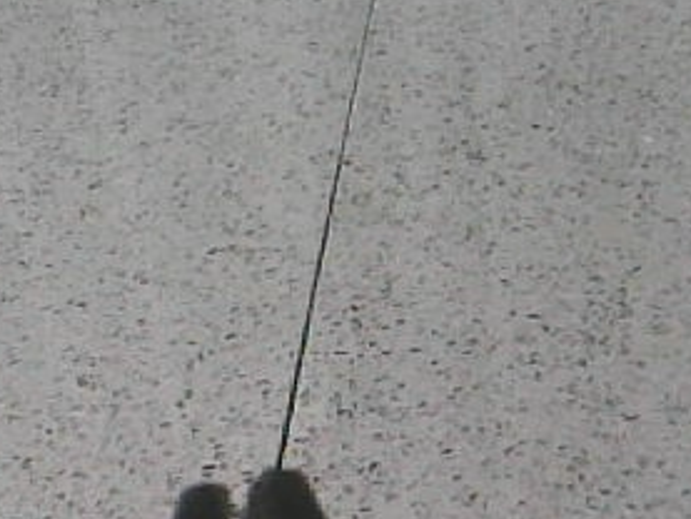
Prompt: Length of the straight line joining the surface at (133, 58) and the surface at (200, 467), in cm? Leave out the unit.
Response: 18.3

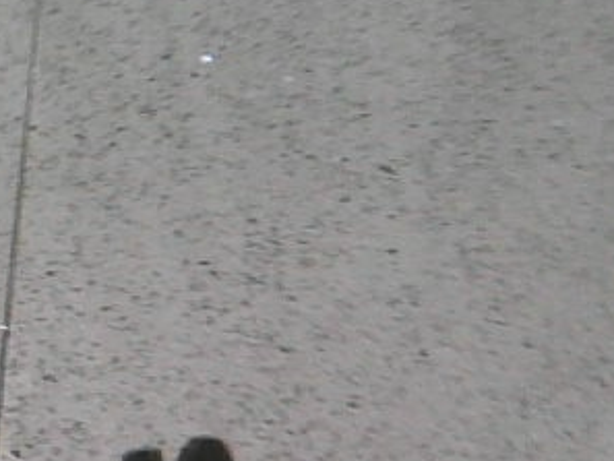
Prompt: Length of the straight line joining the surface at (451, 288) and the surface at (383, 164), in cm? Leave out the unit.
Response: 5.3

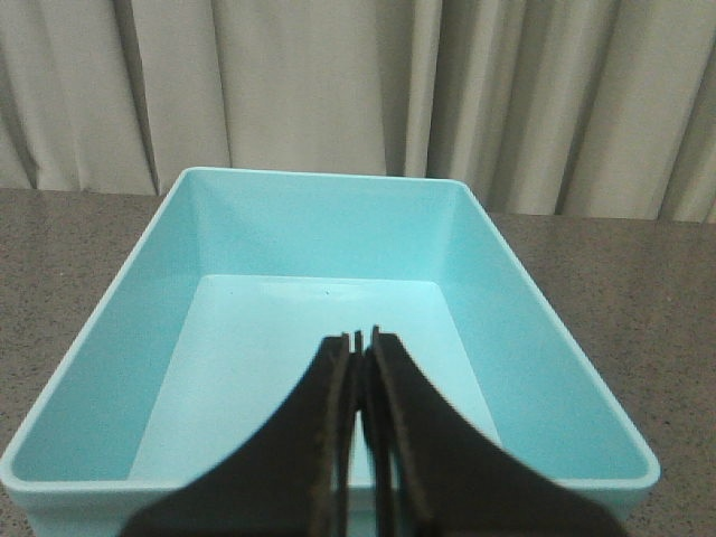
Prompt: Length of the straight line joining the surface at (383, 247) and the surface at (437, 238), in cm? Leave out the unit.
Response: 5.0

